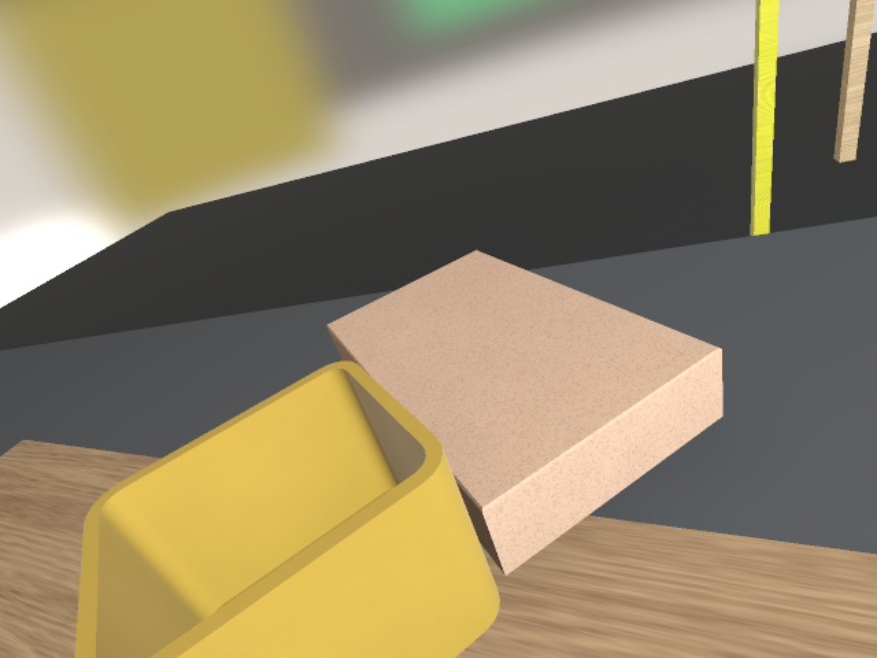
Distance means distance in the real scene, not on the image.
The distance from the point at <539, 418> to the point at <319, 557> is 94 millimetres.
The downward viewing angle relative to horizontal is 29 deg.
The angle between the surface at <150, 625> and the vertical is 0 deg.
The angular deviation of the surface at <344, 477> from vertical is 0 deg.
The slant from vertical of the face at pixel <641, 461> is 0 deg.
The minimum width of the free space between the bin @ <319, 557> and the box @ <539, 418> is 4 millimetres.
